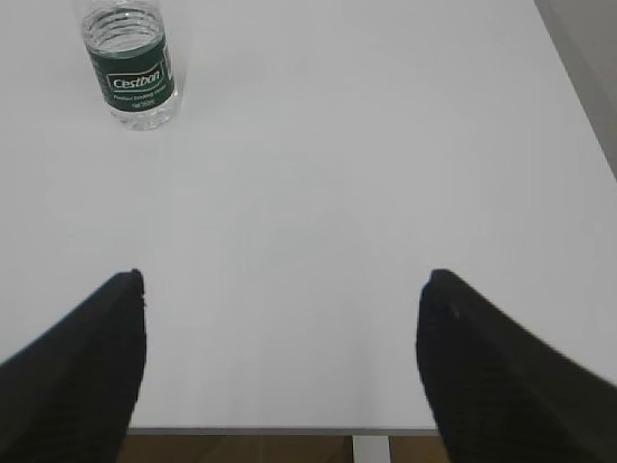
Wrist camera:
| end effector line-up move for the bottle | left: 9.7 cm / up: 2.7 cm |
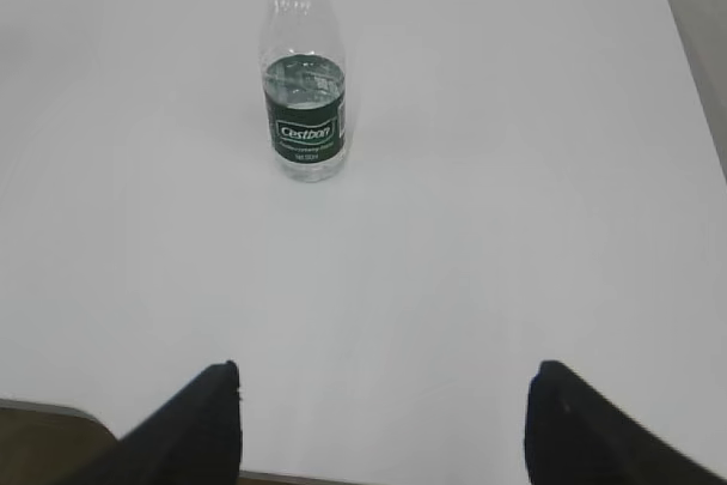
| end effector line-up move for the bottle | left: 4.2 cm / up: 4.2 cm |
